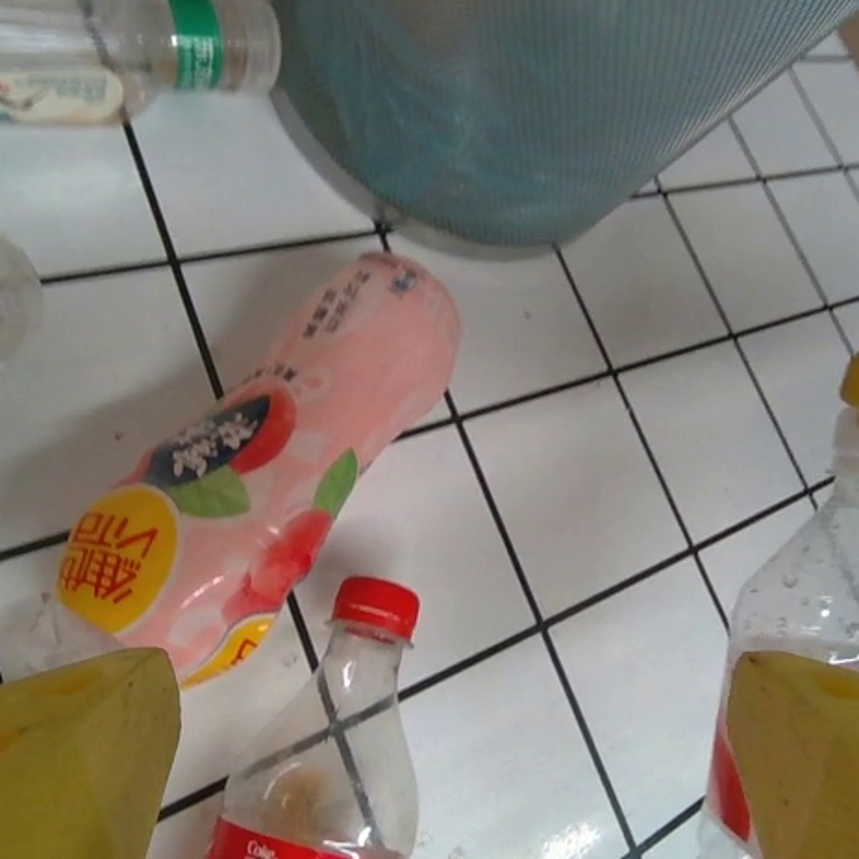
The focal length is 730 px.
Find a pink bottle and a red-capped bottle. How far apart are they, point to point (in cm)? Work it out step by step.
Pink bottle: pixel (298, 434), depth: about 24.2 cm
Red-capped bottle: pixel (326, 756), depth: about 22.7 cm
Offset across the image: about 10.1 cm
Depth offset = 24.2 - 22.7 = 1.5 cm
Distance = sqrt(offset across the image^2 + depth offset^2) = sqrt(10.1^2 + 1.5^2) = 10.2 cm
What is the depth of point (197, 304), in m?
0.307
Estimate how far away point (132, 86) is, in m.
0.296
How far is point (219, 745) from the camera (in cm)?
25.7
